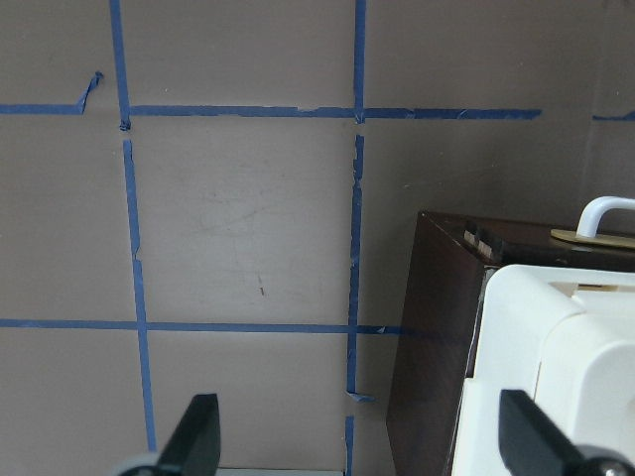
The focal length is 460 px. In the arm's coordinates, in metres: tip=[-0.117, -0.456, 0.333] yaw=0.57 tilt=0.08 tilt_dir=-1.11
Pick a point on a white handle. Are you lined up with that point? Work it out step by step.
White handle: at (600, 205)
Where the gripper would land: (336, 232)
Gap right in the picture: about 0.195 m
Gap up in the picture: about 0.041 m
Picture right, in the arm's axes = (cos(yaw), sin(yaw)) = (cos(0.57), sin(0.57)) = (0.842, 0.540)
Picture up, in the arm's axes = (-sin(yaw), cos(yaw)) = (-0.540, 0.842)
Move = gap right * picture right + gap up * picture up = 0.195 * (0.842, 0.540) + 0.041 * (-0.540, 0.842) = (0.142, 0.140) m
Target = tip + move = (-0.117, -0.456) + (0.142, 0.140) = (0.025, -0.316) m
Distance to move = sqrt(0.142^2 + 0.140^2) = 0.199 m
Lined up (within 0.02 m)? 0.199 >= 0.02, so no
